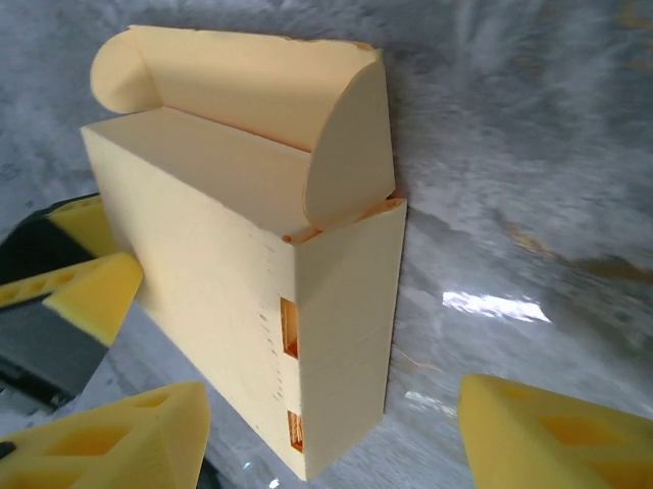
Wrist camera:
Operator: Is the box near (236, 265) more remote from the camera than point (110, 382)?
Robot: no
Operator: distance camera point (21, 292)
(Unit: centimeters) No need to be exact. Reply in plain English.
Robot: The camera sees point (21, 292) at a depth of 17 cm.
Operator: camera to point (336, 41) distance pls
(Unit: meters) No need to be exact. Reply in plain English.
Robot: The camera sees point (336, 41) at a depth of 0.10 m.
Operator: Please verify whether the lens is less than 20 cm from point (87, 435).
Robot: yes
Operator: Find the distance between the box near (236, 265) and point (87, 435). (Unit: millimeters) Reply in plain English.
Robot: The estimated distance from point (87, 435) to the box near (236, 265) is 57 mm.
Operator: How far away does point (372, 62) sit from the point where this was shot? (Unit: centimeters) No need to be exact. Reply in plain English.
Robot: Seen from the camera, point (372, 62) lies at a depth of 10 cm.
